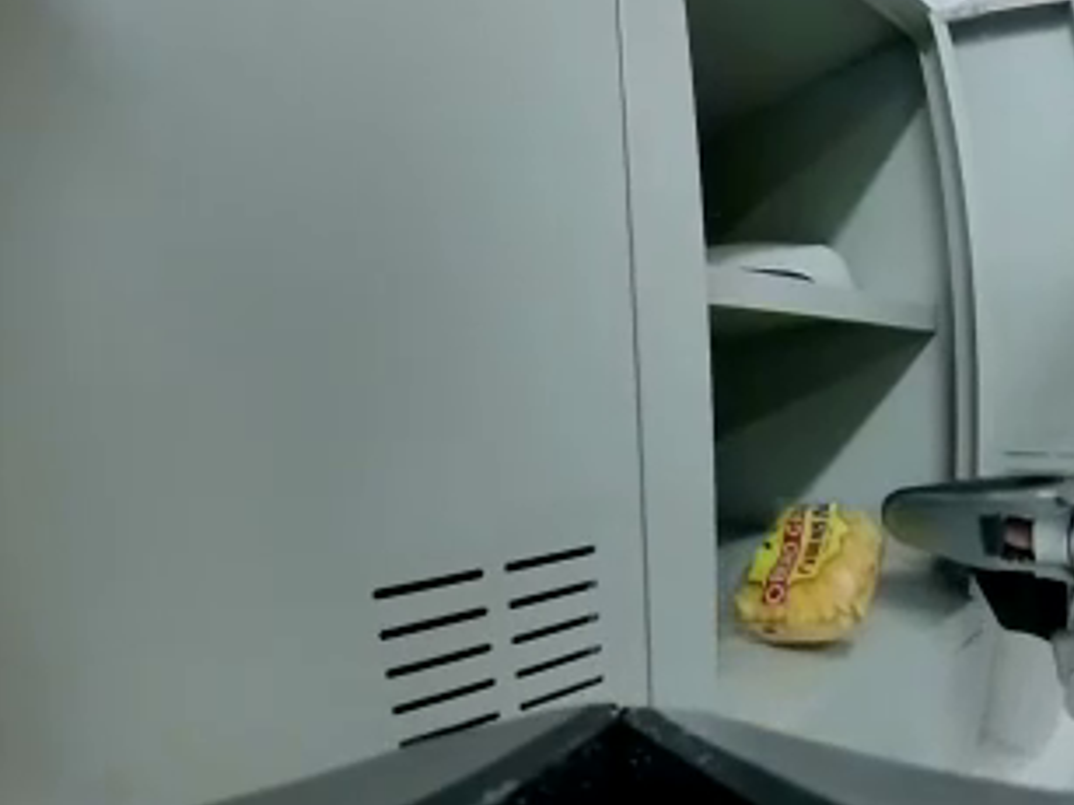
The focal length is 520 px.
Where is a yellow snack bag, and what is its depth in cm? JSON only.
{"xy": [809, 575], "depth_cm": 27.8}
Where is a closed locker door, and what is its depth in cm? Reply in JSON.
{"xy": [295, 246], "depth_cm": 10.7}
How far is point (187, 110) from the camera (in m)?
0.089
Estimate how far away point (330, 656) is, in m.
0.115
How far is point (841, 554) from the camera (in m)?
0.280
